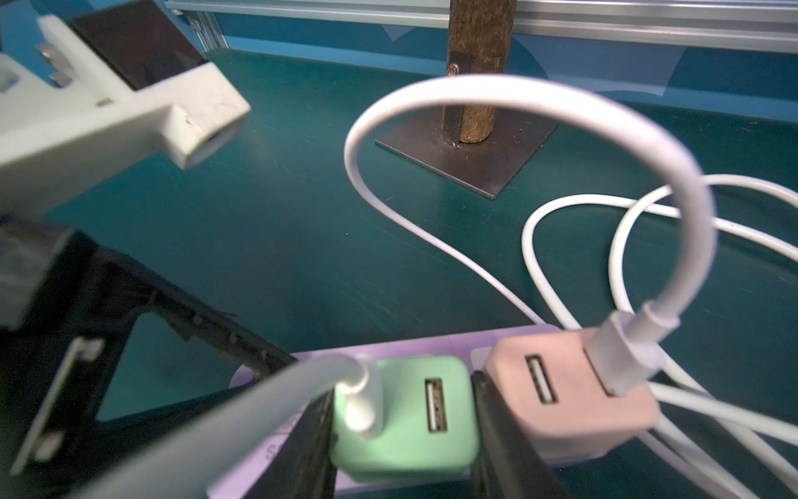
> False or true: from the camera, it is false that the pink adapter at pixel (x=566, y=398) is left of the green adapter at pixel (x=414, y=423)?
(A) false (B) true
(B) true
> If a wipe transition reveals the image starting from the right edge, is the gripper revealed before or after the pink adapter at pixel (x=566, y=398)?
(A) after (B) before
(A) after
